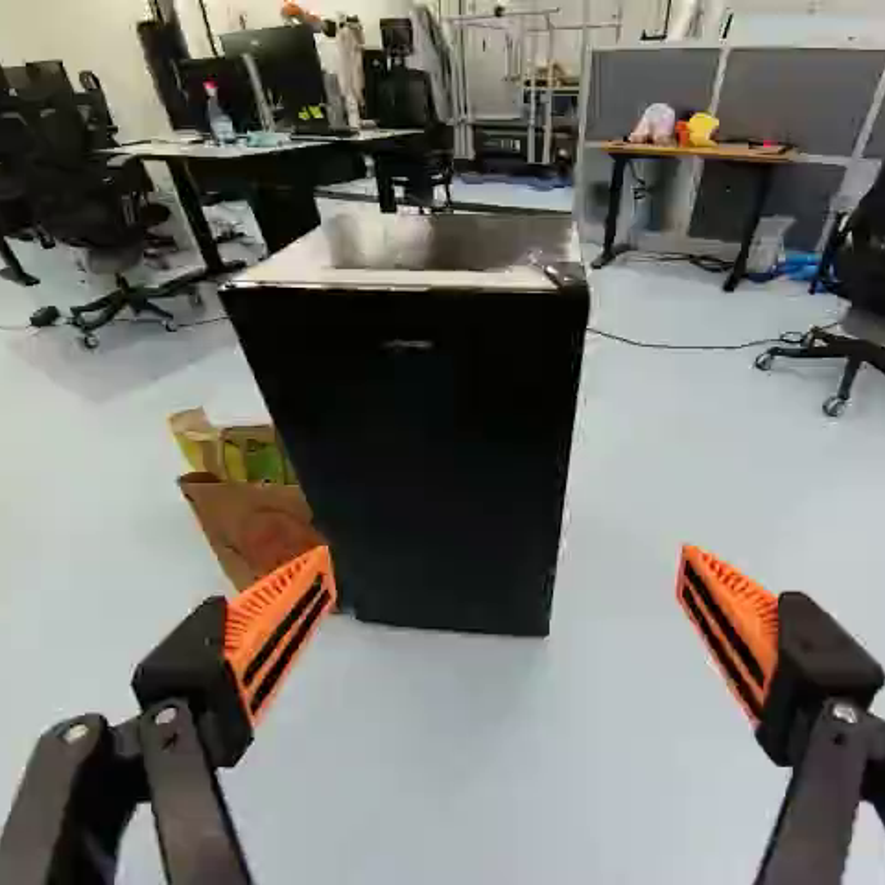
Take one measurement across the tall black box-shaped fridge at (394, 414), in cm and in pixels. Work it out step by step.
Actual span ~ 44.2 cm
Edge pixels: (267, 404), (573, 428)
Span in pixels = sqrt((573 - 267)**2 + (428 - 404)**2) = 307 px
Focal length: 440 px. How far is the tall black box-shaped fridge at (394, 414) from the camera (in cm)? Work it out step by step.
Depth = focal length * actual span / span in pixels = 440 * 44.2 / 307 = 63.3 cm
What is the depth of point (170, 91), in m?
3.897
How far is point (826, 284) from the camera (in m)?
1.764
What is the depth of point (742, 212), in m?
2.750
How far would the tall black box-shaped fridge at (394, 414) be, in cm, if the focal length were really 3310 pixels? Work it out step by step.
Depth = focal length * actual span / span in pixels = 3310 * 44.2 / 307 = 476.6 cm
